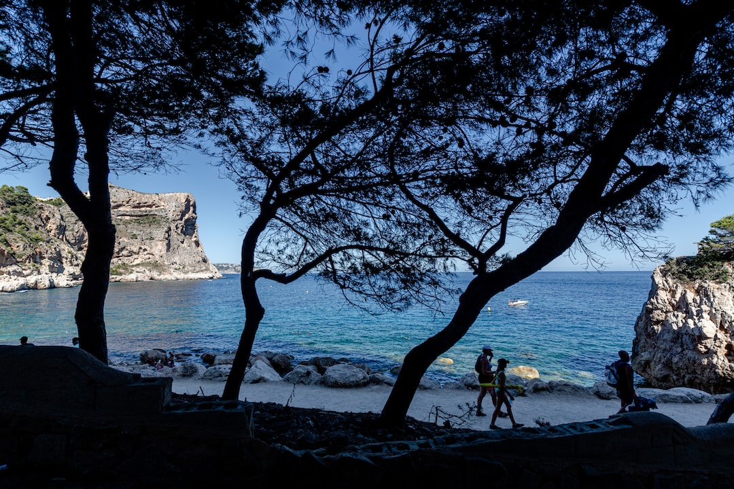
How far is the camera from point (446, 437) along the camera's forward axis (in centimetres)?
279

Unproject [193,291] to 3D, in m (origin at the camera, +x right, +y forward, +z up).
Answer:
(-28.99, 59.06, -7.77)

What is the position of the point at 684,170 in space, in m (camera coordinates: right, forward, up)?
(3.79, 4.23, 0.88)

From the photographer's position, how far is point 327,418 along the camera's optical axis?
5219 millimetres

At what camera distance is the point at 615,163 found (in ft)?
11.4

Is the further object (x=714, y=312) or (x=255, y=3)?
(x=714, y=312)

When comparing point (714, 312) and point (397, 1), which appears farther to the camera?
point (714, 312)

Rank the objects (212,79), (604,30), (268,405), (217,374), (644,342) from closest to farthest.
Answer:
(604,30) < (212,79) < (268,405) < (217,374) < (644,342)

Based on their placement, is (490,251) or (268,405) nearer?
(490,251)

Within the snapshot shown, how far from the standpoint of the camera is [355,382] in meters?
9.41

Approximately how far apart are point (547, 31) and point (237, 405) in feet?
14.9

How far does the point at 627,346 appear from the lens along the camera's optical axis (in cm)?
1977

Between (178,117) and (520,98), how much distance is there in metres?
4.29

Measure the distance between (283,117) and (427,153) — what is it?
200 cm

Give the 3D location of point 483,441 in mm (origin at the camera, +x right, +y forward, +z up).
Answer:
(847, 2570, -1429)

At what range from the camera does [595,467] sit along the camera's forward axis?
244 cm

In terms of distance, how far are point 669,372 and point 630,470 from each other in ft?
42.1

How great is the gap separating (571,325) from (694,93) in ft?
85.0

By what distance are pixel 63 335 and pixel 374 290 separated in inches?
886

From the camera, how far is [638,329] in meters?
13.0

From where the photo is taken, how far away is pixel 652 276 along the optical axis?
1288 centimetres

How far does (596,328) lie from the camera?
24984mm

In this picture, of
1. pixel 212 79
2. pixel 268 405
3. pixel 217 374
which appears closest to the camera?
pixel 212 79
